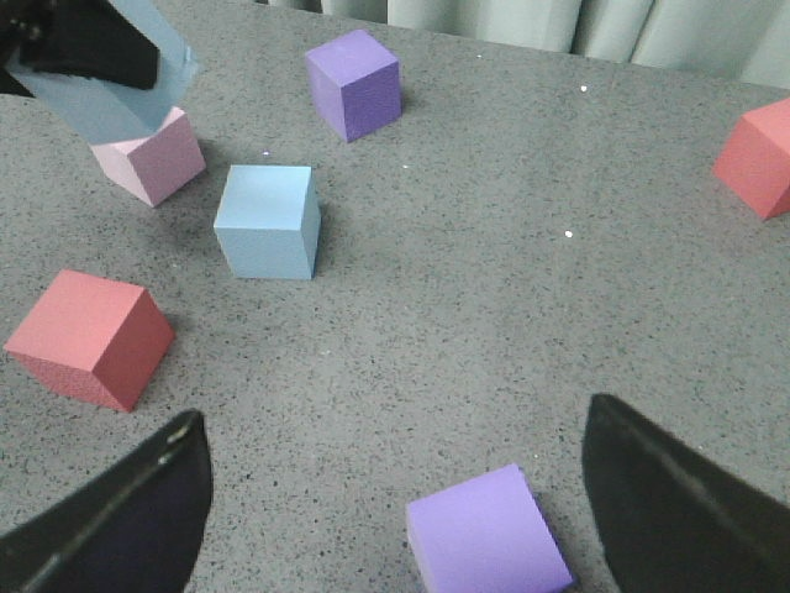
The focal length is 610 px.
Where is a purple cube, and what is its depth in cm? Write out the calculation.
Position in the image: (352, 71)
Edges: (336, 38), (377, 128)
Span in the image = √((377 − 336)² + (128 − 38)²) = 99 px
Real span ≈ 8.3 cm
Depth = focal length × real span / span in the image = 610 × 8.3 / 99 = 51.1 cm
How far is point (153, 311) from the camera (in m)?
0.398
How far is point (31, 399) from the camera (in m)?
0.406
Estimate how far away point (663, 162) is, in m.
0.520
